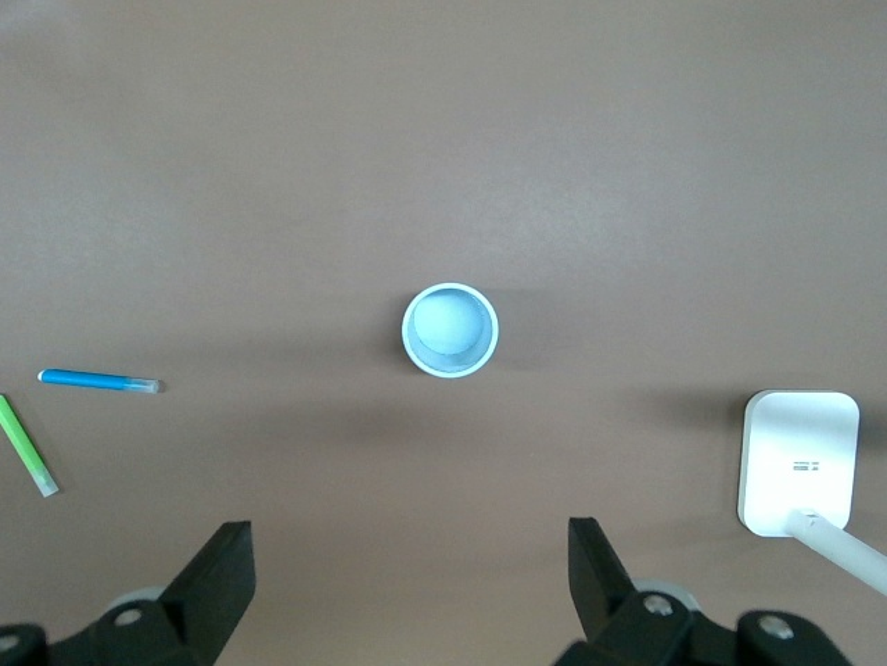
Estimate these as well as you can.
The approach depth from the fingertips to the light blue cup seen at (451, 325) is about 16.9 inches.
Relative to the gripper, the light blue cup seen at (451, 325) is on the right.
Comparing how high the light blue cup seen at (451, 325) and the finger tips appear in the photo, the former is higher.
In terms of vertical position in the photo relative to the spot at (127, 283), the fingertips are further down.
